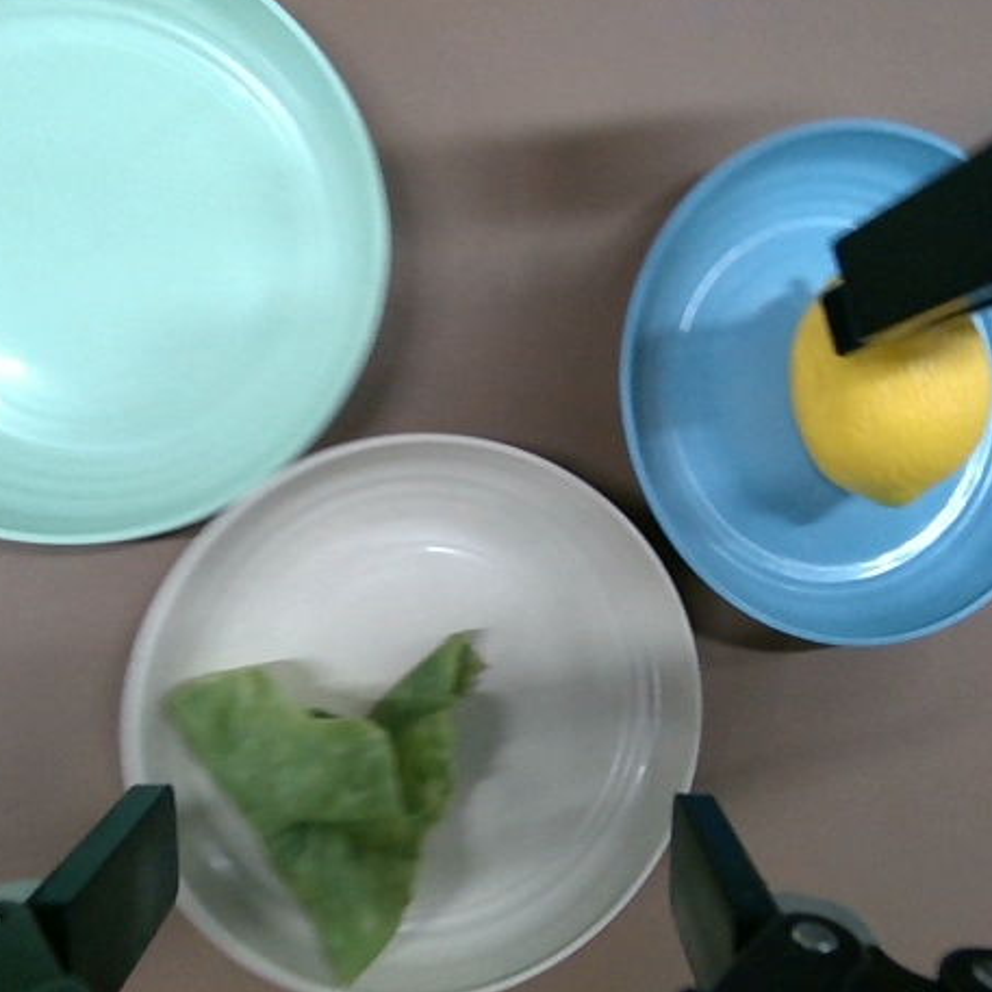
**Question:** alignment move for the lemon (centimeters)?
**Answer:** right: 14.0 cm / up: 8.5 cm

**Question:** alignment move for the green plate at (83, 213) (centimeters)?
**Answer:** left: 12.0 cm / up: 15.1 cm

**Question:** alignment move for the blue plate at (830, 565) (centimeters)?
**Answer:** right: 14.8 cm / up: 2.8 cm

**Question:** Guess how far the blue plate at (830, 565) is from the lens. Report lengths in centimeters.
**Answer:** roughly 32.9 cm

